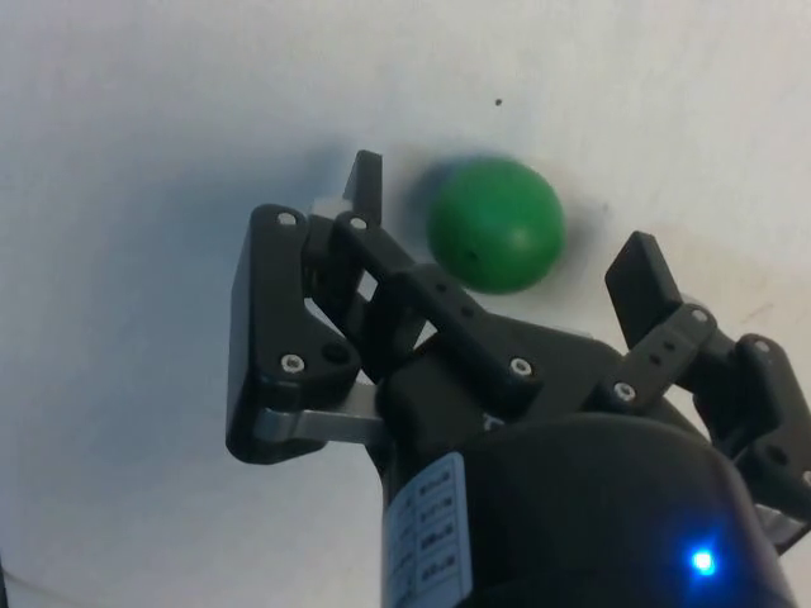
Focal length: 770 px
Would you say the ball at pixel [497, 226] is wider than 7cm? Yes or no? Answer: No.
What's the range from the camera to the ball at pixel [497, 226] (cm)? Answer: Approximately 23.3cm.
